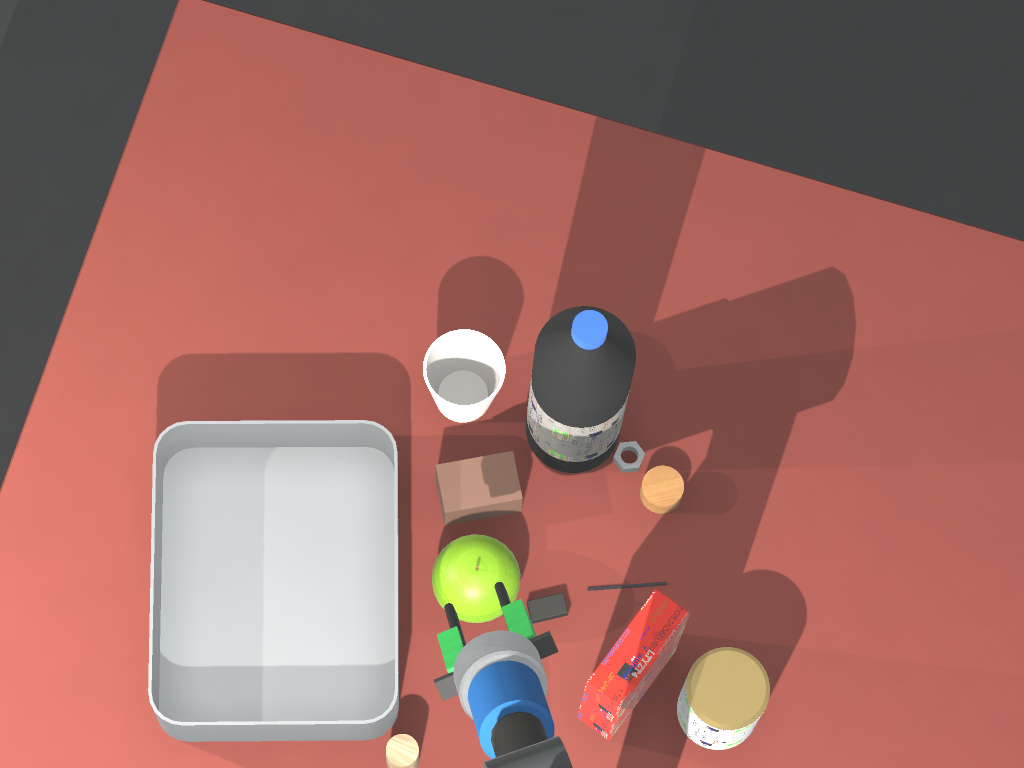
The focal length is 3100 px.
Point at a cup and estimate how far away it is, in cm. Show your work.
Position in the image: (463, 373)
Endpoints: (446, 333), (485, 411)
Apparent size = √((485 - 446)² + (411 - 333)²) = 87 px
Physical size ≈ 8.1 cm
Depth = focal length · physical size / apparent size = 3100 · 8.1 / 87 = 288.6 cm
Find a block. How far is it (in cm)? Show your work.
Position in the image: (478, 488)
Endpoints: (439, 495), (518, 480)
Apparent size = √((518 - 439)² + (495 - 480)²) = 80 px
Physical size ≈ 7.3 cm
Depth = focal length · physical size / apparent size = 3100 · 7.3 / 80 = 282.9 cm
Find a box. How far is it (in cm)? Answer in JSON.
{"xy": [632, 664], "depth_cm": 266.4}
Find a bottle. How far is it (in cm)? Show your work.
Position in the image: (579, 388)
Endpoints: (531, 382), (627, 396)
Apparent size = √((627 - 531)² + (396 - 382)²) = 97 px
Physical size ≈ 8.5 cm
Depth = focal length · physical size / apparent size = 3100 · 8.5 / 97 = 271.6 cm
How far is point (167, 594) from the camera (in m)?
2.837
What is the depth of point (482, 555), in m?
2.785
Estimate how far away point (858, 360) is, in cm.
292.3
